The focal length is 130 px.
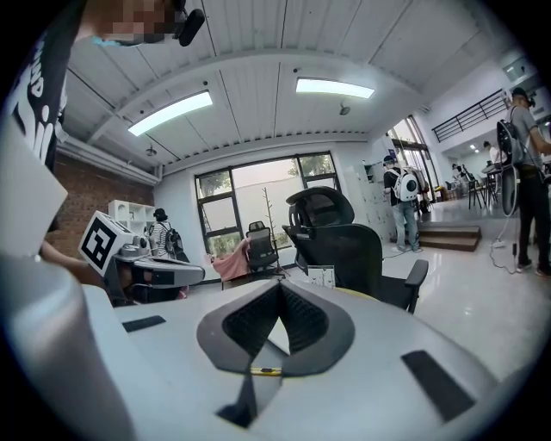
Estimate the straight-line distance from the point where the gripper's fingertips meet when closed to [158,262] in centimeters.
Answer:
18.0

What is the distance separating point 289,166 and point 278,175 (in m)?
0.365

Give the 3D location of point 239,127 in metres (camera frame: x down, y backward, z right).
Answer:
(-1.739, -2.154, -0.721)

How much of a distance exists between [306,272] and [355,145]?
11.209 ft

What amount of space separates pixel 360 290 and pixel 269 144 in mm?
3034

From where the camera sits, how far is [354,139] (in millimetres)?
2804

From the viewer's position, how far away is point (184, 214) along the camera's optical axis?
2.649 m

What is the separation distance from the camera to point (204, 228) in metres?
2.907

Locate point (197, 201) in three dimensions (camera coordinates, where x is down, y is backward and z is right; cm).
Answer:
(-40.2, -288.0, -194.9)

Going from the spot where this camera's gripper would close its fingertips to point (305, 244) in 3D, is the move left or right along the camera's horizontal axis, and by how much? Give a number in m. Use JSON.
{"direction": "right", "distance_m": 0.146}

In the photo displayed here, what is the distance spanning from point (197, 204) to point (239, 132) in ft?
6.306

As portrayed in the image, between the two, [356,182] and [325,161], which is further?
[325,161]

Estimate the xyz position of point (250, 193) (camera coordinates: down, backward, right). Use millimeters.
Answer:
(-595, -3018, -646)

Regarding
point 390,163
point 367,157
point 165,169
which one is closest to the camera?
point 390,163

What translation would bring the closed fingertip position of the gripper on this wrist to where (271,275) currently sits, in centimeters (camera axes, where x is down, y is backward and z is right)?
(103.3, -226.1, -10.2)

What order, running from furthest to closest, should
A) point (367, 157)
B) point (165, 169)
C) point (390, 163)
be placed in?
point (367, 157) → point (165, 169) → point (390, 163)

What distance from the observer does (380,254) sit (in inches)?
12.41

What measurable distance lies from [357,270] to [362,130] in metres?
3.892

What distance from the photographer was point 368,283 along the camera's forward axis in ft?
1.214

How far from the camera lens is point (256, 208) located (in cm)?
301.5

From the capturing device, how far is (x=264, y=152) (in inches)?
109.69

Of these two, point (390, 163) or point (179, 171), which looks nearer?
point (390, 163)

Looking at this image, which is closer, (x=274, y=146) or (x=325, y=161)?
(x=274, y=146)

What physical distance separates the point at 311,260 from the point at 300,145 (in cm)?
293.4

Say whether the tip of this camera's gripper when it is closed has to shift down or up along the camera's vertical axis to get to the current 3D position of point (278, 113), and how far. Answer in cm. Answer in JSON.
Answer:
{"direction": "up", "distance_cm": 194.8}

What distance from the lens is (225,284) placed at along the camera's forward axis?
234.3 centimetres

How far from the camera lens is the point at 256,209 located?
3013 mm
